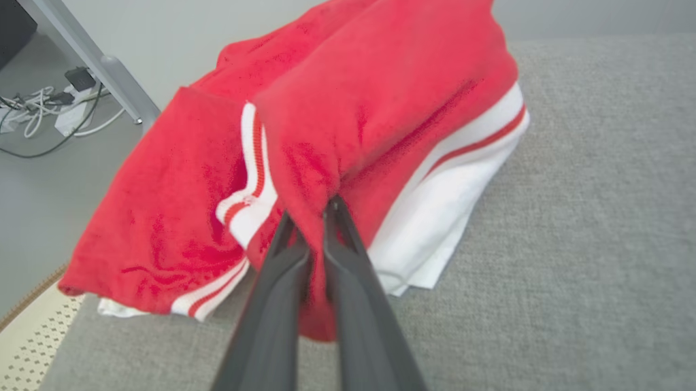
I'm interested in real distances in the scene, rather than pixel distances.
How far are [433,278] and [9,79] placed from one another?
1898mm

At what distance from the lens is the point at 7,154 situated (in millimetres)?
991

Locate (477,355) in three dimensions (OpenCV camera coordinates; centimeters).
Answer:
(4.4, 5.5, 11.8)

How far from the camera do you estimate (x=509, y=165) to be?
0.158 metres

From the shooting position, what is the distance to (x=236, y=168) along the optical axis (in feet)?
0.527

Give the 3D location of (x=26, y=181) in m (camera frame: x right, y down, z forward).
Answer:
(-0.938, -0.040, 0.878)

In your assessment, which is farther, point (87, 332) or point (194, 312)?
point (87, 332)

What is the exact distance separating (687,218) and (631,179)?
0.024 metres

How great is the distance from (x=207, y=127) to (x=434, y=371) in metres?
0.144

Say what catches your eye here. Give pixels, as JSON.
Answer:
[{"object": "slanting pale metal leg", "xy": [81, 49]}]

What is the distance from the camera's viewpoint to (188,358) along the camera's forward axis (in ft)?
0.459

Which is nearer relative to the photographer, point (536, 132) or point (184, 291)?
point (184, 291)

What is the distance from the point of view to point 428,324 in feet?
0.415

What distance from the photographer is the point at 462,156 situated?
13.3cm

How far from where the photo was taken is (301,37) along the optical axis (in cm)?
19.7

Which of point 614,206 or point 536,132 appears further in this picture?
point 536,132

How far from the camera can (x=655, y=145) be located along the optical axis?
0.494ft

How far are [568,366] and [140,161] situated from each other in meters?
0.188
